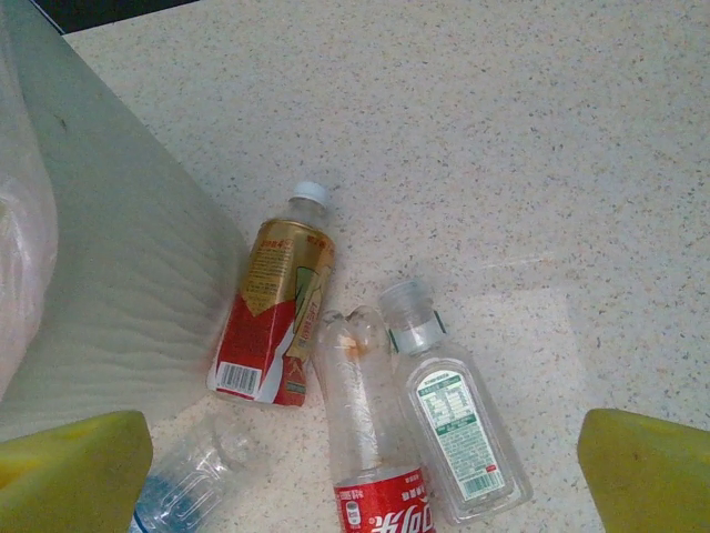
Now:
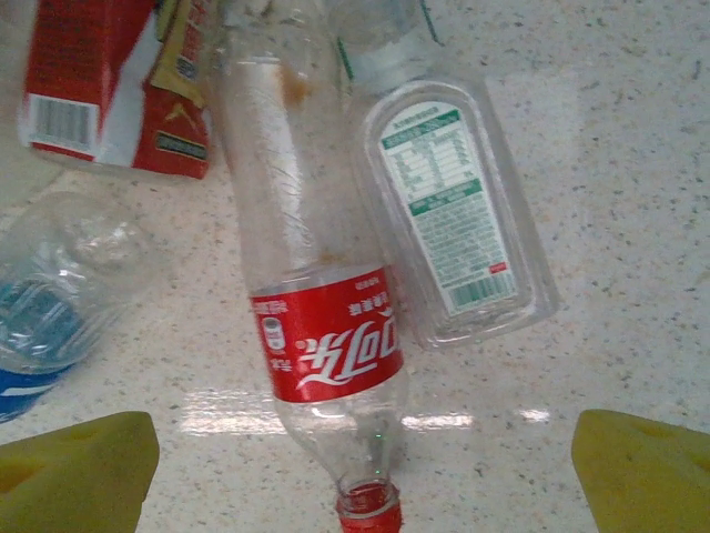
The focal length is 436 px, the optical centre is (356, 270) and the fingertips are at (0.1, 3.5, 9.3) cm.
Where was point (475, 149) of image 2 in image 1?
[470, 396]
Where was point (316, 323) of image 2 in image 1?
[381, 506]
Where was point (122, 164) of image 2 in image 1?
[268, 402]
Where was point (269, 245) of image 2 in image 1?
[349, 453]
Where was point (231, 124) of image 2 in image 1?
[325, 372]
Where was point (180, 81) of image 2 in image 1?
[297, 350]
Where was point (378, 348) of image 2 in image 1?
[421, 524]
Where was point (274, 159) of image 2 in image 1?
[351, 395]
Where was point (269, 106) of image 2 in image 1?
[347, 362]
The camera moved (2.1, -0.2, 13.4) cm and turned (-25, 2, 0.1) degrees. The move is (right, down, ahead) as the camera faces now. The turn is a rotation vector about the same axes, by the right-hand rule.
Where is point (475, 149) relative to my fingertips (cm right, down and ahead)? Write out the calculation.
Same point in image 1: (470, 396)
Lens distortion: small
Without the rotation = (470, 396) rotated by (25, -2, -0.1) degrees = (451, 201)
Disparity in y = 201 - 149 = 52 px
Pixels from centre = 201 - 270 = -69 px
Depth = (focal length * move down - pixels from centre * move ahead) / disparity = (436 * (-0.2) - (-69) * 13.4) / 52 = (-87.2 - (-924.6)) / 52 = 837.4 / 52 = 16.1 cm
Right of the camera = (x - centre x) * depth / focal length = (475 - 356) * 16.1 / 436 = 4.4 cm
Down from the camera = (y - centre y) * depth / focal length = (149 - 270) * 16.1 / 436 = -4.5 cm
From the fingertips = (right, down, depth) - fingertips = (4.4, -4.5, 16.1) - (0.1, 3.5, 9.3) = (4.3, -8.0, 6.8) cm
Between the fingers? no
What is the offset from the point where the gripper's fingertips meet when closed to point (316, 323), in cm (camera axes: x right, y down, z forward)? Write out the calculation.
Same point in image 1: (381, 506)
Lens distortion: small
Without the rotation = (381, 506) rotated by (25, -2, -0.1) degrees = (364, 296)
Disparity in x = 364 - 316 = 48 px
Pixels from centre = 364 - 356 = 8 px
Depth = (focal length * move right - pixels from centre * move ahead) / disparity = (436 * 2.1 - 8 * 13.4) / 48 = (915.6 - 107.2) / 48 = 808.4 / 48 = 16.8 cm
Right of the camera = (x - centre x) * depth / focal length = (316 - 356) * 16.8 / 436 = -1.5 cm
Down from the camera = (y - centre y) * depth / focal length = (323 - 270) * 16.8 / 436 = 2.0 cm
From the fingertips = (right, down, depth) - fingertips = (-1.5, 2.0, 16.8) - (0.1, 3.5, 9.3) = (-1.6, -1.5, 7.5) cm
Between the fingers? no
